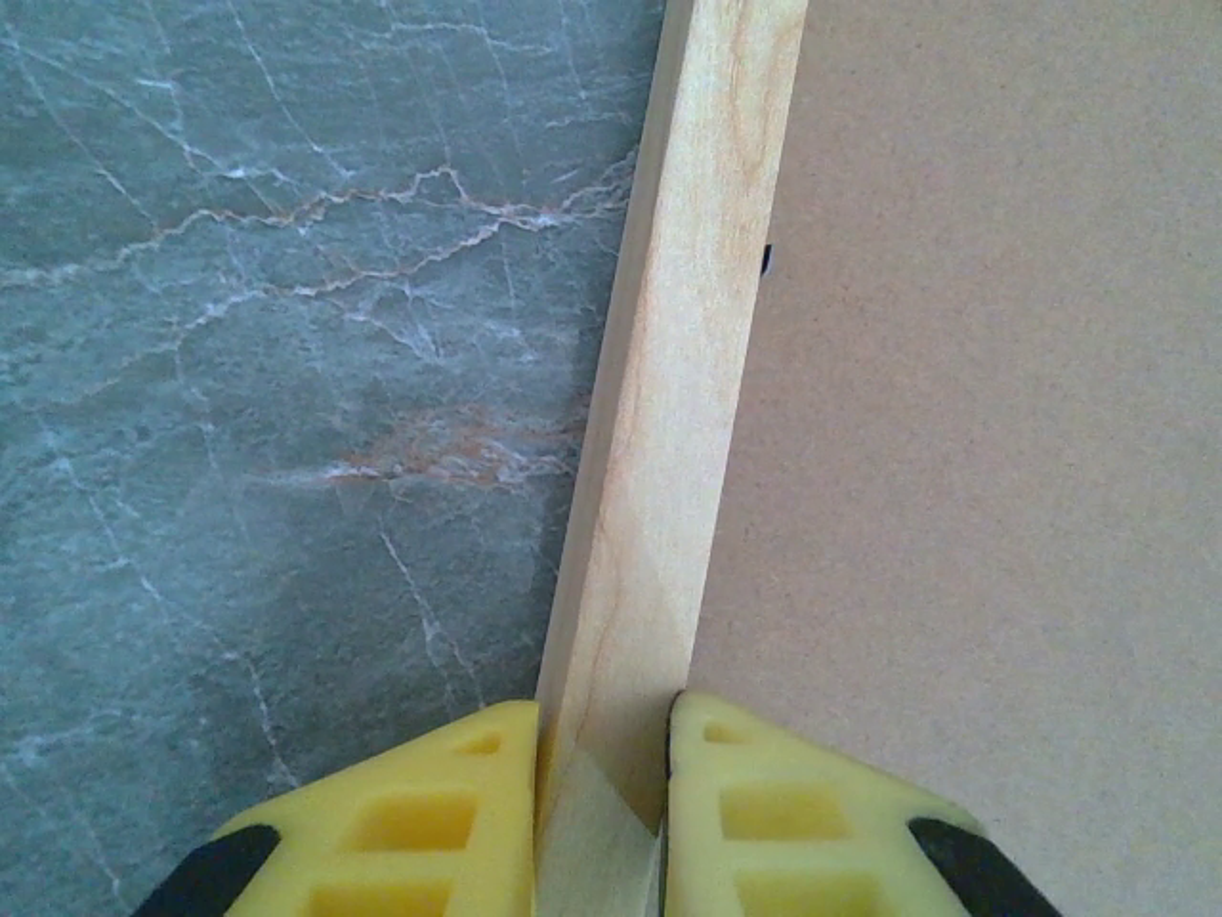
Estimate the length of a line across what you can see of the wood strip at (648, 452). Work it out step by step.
True span ≈ 1.8 cm
Opposite edges: (585, 441), (724, 467)
Span in pixels = √((724 - 585)² + (467 - 441)²) = 141 px
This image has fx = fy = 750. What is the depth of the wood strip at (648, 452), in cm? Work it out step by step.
Depth = focal length · true span / span in pixels = 750 · 1.8 / 141 = 9.6 cm
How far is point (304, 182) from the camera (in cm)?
9.3
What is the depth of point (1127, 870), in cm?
12.3
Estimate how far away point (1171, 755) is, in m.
0.12
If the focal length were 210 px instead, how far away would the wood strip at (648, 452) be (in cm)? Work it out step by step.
Depth = focal length · true span / span in pixels = 210 · 1.8 / 141 = 2.7 cm
